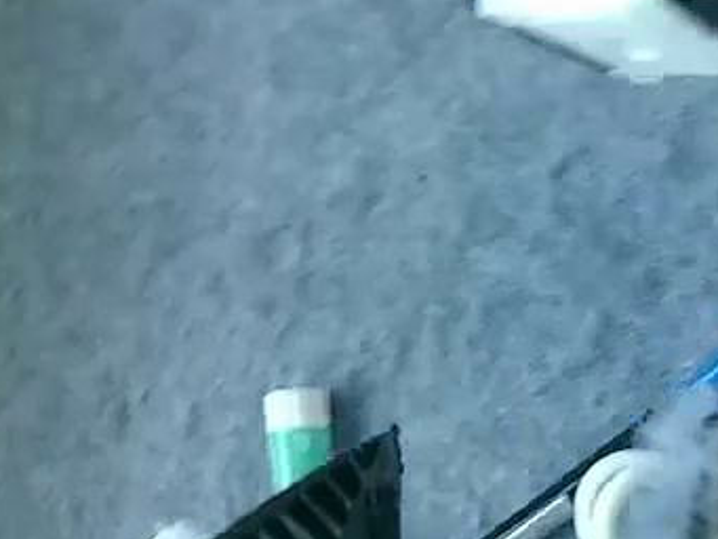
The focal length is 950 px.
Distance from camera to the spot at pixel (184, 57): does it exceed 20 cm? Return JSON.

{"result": true}

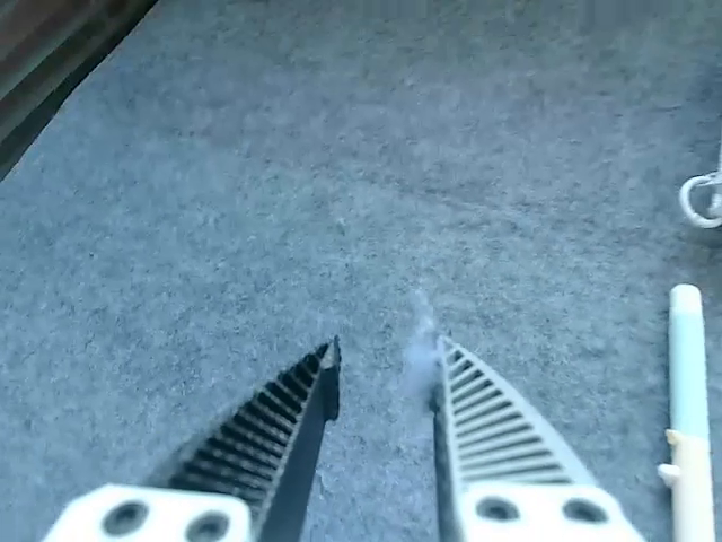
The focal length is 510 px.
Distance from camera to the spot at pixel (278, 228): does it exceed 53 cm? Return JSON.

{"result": false}

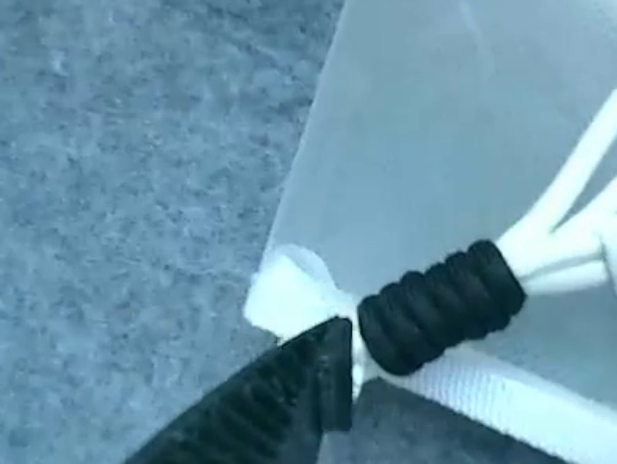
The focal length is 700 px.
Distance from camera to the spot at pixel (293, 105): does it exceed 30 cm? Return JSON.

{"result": false}

